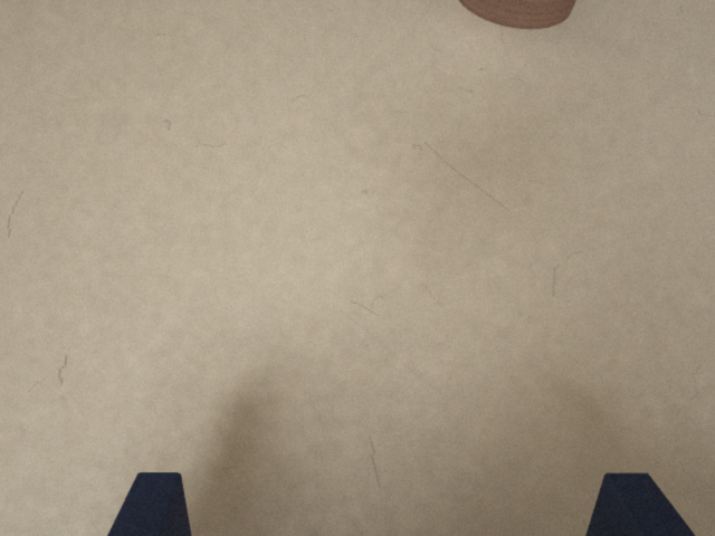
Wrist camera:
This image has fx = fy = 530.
Is point (513, 296) at less than 10 inches from the camera?
Yes
How far apart, point to point, are point (682, 457) and point (649, 350)? I need it in inches.
Approx. 1.1 inches
From where this photo was taken, how far away is point (649, 350)? I need it in inches.
Approx. 5.5 inches
Distance of point (159, 158) from the lens? I need it in inches.
Approx. 6.3 inches
camera distance: point (77, 246) less than point (303, 487)?
No
Determine whether point (682, 457) is located at a distance greater than 9.4 inches from the camera.
No
Find out if point (713, 221) is farther than 9 inches from the camera
No
